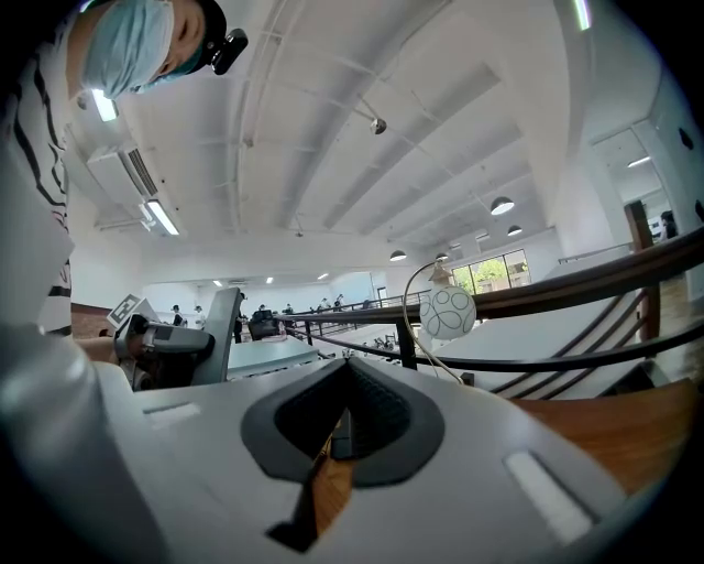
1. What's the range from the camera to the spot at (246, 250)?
426.7 cm
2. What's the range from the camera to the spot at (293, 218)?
434.1 cm
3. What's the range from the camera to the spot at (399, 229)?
576.5 cm
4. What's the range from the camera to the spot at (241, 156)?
201.6 cm
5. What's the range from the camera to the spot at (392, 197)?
438.0 cm
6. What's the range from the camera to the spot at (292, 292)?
531.9 cm
